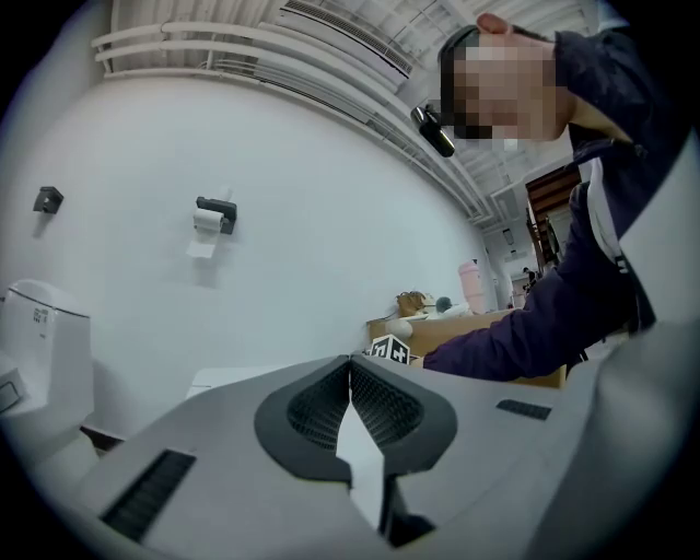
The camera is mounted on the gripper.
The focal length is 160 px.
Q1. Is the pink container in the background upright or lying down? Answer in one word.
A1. Upright

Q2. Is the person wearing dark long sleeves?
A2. Yes, the person's sleeves are long and dark.

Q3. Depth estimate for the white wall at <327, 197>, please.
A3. Roughly 982 mm

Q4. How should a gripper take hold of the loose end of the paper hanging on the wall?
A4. Pinch it lightly and pull gently so that it doesn't tear too early.

